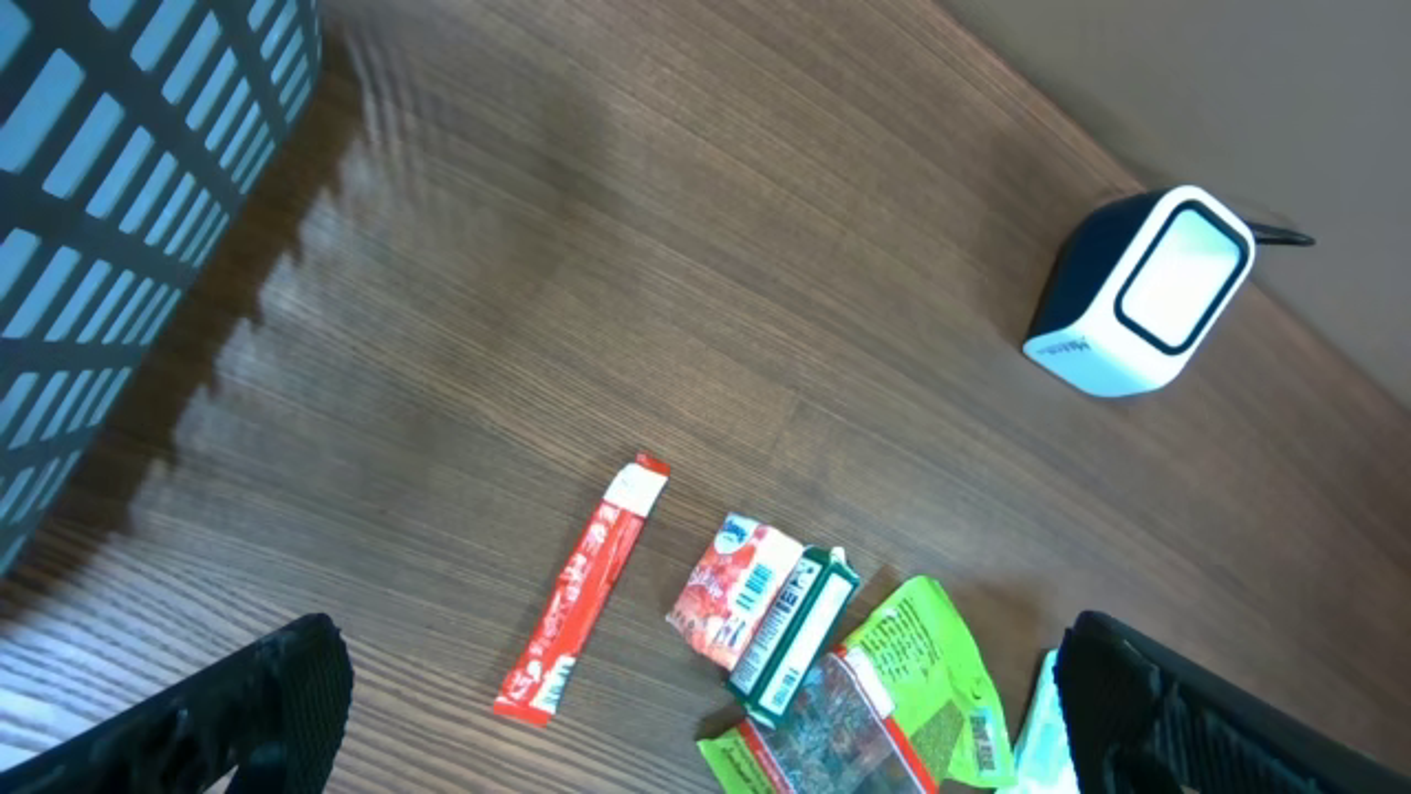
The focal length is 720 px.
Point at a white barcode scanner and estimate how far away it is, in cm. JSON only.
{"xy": [1158, 252], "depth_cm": 43.3}
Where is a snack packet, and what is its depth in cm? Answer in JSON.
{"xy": [752, 554], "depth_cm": 37.2}
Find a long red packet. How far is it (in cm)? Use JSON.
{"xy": [532, 691], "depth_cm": 37.3}
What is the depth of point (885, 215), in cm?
45.8
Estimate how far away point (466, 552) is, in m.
0.37
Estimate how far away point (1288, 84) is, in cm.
41.6
